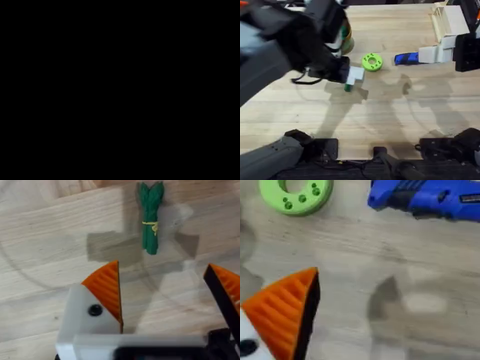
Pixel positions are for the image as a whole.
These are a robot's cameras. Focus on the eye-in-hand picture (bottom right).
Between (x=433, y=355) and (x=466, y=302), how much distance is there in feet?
0.253

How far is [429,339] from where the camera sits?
0.406 metres

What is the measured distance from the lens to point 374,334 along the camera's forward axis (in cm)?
41.7

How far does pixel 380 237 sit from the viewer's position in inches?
16.63

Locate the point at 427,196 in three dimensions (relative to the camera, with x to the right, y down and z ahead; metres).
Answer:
(0.078, -0.086, 0.378)

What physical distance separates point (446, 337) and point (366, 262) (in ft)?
0.446

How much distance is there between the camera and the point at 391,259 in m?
0.419

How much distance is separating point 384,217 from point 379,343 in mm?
158

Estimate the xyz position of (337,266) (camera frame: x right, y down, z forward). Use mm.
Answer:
(-28, -5, 429)

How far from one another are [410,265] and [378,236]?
2.17 inches

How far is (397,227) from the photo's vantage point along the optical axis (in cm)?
42.0

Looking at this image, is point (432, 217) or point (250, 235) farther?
point (250, 235)

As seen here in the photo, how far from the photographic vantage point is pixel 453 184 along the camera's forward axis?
372 millimetres

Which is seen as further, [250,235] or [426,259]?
[250,235]

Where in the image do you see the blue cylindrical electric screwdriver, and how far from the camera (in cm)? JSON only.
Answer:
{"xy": [456, 197], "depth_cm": 36.8}

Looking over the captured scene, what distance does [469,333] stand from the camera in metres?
0.398

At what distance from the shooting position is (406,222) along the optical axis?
1.373 feet
